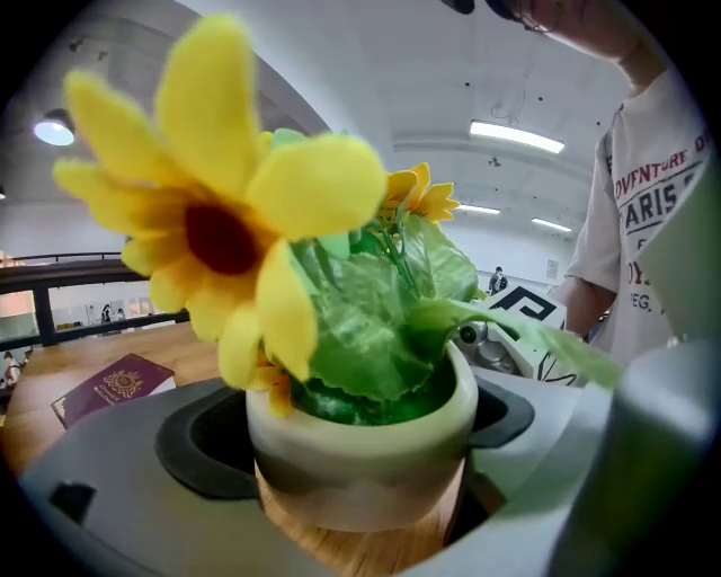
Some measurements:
Q1. Depth estimate for the spot at (x=479, y=214), please. In meters, please. Reply in plain English.
A1. 3.65m from the camera.

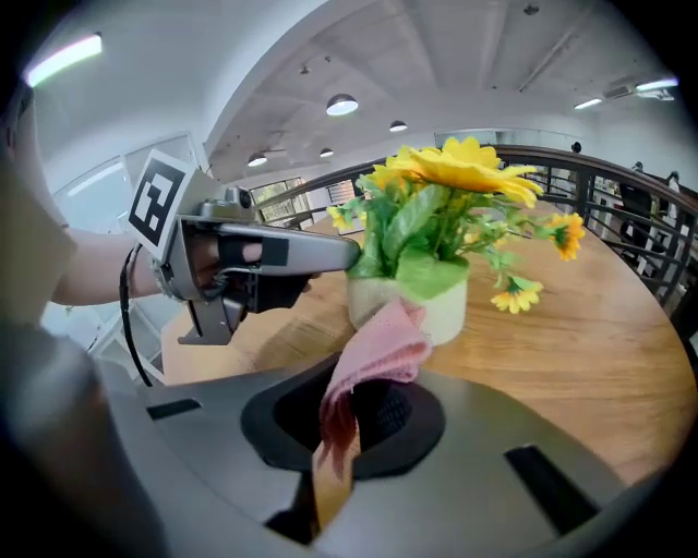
Q2. Depth estimate for the white pot at (x=450, y=311), please. In meters, please. Reply in plain English.
A2. 0.13m from the camera.

